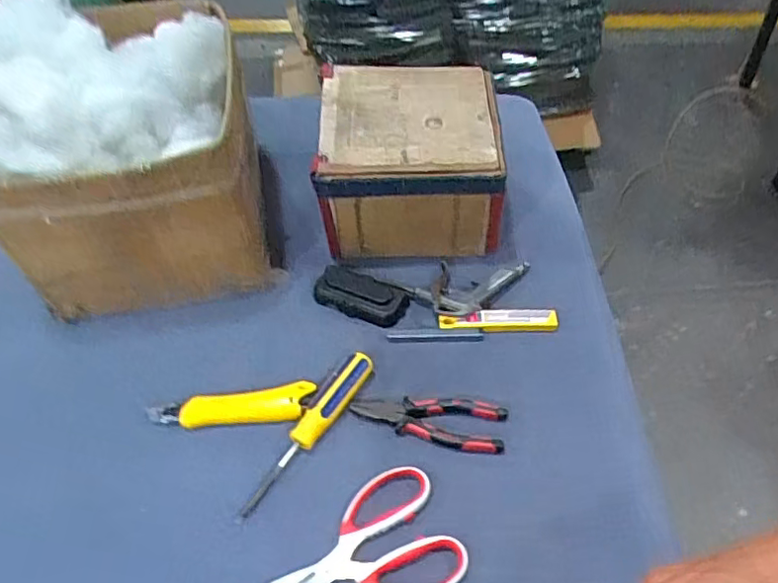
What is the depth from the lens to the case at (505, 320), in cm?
68.3
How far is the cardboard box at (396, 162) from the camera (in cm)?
74.2
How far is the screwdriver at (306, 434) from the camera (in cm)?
58.2
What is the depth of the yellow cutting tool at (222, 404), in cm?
59.9
